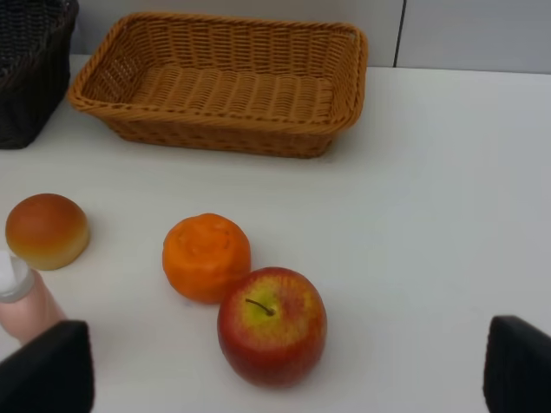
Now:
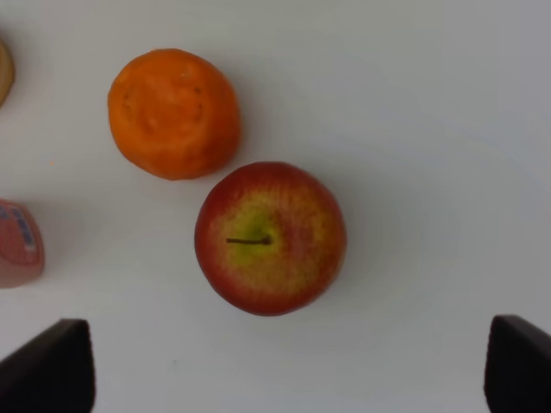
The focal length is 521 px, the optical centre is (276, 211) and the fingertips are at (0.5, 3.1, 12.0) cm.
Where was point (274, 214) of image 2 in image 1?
[277, 292]
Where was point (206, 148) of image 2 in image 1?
[228, 268]
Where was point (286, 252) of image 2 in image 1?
[285, 315]
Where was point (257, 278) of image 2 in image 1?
[264, 332]
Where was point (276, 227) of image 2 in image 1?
[278, 302]
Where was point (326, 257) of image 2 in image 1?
[313, 320]
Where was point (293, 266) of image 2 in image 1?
[290, 324]
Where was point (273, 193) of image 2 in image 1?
[277, 278]
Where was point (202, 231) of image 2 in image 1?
[225, 304]
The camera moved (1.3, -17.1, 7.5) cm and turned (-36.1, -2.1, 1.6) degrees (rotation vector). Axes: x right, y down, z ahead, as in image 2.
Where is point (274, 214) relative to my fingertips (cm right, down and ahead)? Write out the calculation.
Match in image 1: (277, 292)
Lens distortion: small
With the camera's turn undone = (277, 292) rotated by (36.1, 2.1, -1.6) degrees = (295, -58)
Shift in y = -58 - 214 = -272 px
Pixels from centre = -58 - 211 = -269 px
Depth = (focal length * move down - pixels from centre * move ahead) / shift = (521 * (-17.1) - (-269) * 7.5) / (-272) = (-8909.1 - (-2017.5)) / (-272) = -6891.6 / (-272) = 25.3 cm
Right of the camera = (x - centre x) * depth / focal length = (274 - 276) * 25.3 / 521 = -0.1 cm
Down from the camera = (y - centre y) * depth / focal length = (214 - 211) * 25.3 / 521 = 0.1 cm
From the fingertips = (right, down, depth) - fingertips = (-0.1, 0.1, 25.3) - (0.5, 3.1, 12.0) = (-0.6, -3.0, 13.3) cm
Between the fingers? no
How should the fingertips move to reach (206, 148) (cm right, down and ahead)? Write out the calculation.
Match in image 1: (228, 268)
Lens distortion: small
With the camera's turn undone = (228, 268) rotated by (36.1, 2.1, -1.6) degrees = (239, -86)
Shift in y = -86 - 148 = -234 px
Pixels from centre = -86 - 211 = -297 px
Depth = (focal length * move down - pixels from centre * move ahead) / shift = (521 * (-17.1) - (-297) * 7.5) / (-234) = (-8909.1 - (-2227.5)) / (-234) = -6681.6 / (-234) = 28.6 cm
Right of the camera = (x - centre x) * depth / focal length = (206 - 276) * 28.6 / 521 = -3.8 cm
Down from the camera = (y - centre y) * depth / focal length = (148 - 211) * 28.6 / 521 = -3.5 cm
From the fingertips = (right, down, depth) - fingertips = (-3.8, -3.5, 28.6) - (0.5, 3.1, 12.0) = (-4.3, -6.6, 16.6) cm
Between the fingers? no
